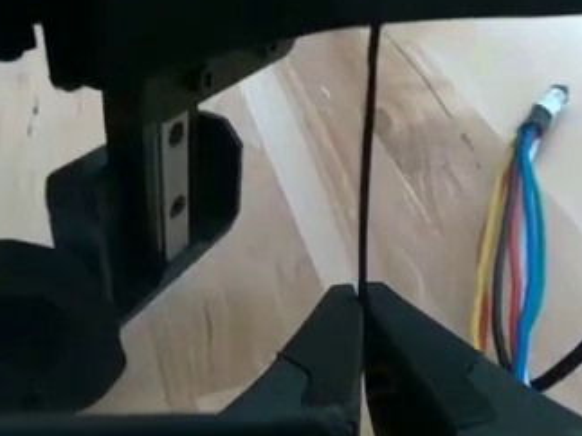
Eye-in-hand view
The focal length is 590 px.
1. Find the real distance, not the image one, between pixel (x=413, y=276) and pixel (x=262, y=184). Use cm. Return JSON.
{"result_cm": 6.6}
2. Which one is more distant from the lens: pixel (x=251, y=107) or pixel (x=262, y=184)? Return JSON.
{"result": "pixel (x=251, y=107)"}
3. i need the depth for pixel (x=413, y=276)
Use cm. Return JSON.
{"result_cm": 18.2}
